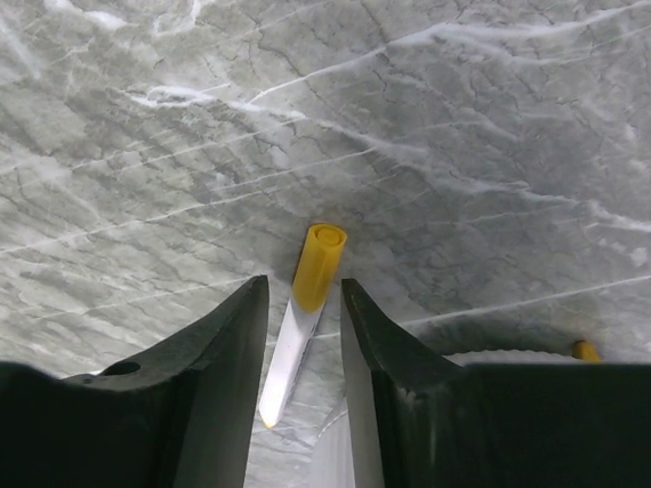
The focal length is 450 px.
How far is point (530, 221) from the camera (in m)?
0.141
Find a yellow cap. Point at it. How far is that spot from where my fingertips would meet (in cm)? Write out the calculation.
Where the fingertips would meet: pixel (301, 286), depth ≈ 14.9 cm
Yellow cap: pixel (326, 239), depth ≈ 14.1 cm
Forward = object depth − fingertip depth = 14.1 − 14.9 = -0.8 cm
Right of the fingertips ≈ 0.8 cm
Down from the fingertips ≈ -1.6 cm
Total distance = √(forward² + right² + down²) = √((-0.8)² + 0.8² + (-1.6)²) = 2.0 cm
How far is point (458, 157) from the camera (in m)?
0.126
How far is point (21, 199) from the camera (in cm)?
14.1
